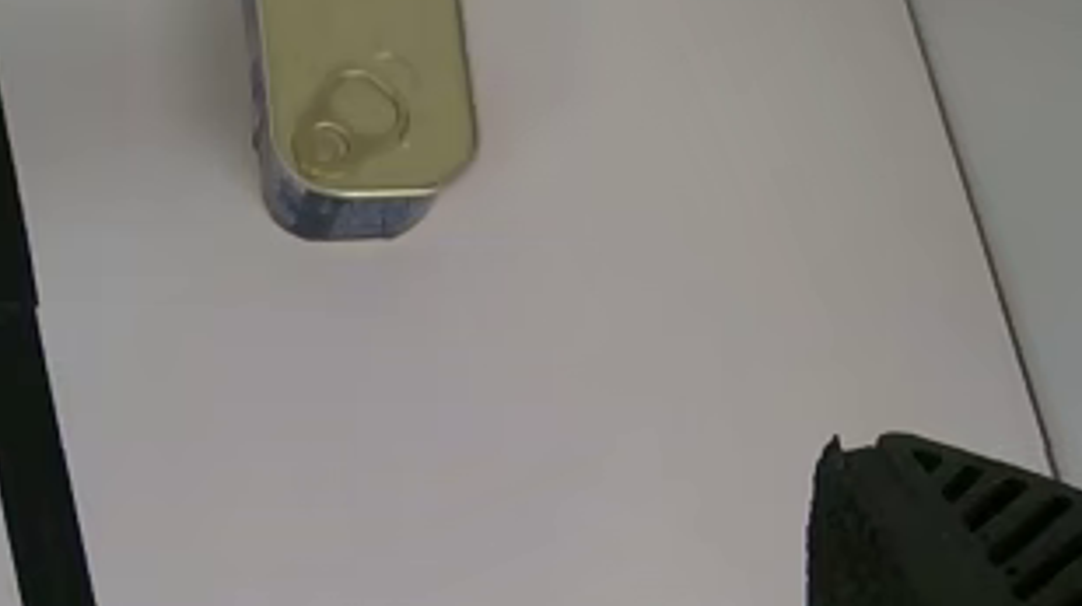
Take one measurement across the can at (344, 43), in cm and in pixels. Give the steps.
Actual size ~ 5.7 cm
Edge pixels: (254, 52), (464, 32)
Size in the image = sqrt((464 - 254)**2 + (52 - 32)**2) = 211 px
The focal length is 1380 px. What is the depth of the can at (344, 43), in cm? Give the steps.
Distance = focal length * actual size / size in the image = 1380 * 5.7 / 211 = 37.3 cm
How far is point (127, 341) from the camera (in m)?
0.383
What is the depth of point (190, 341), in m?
0.387
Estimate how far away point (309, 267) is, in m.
0.400
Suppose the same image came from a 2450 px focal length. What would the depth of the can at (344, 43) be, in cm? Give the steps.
Distance = focal length * actual size / size in the image = 2450 * 5.7 / 211 = 66.2 cm
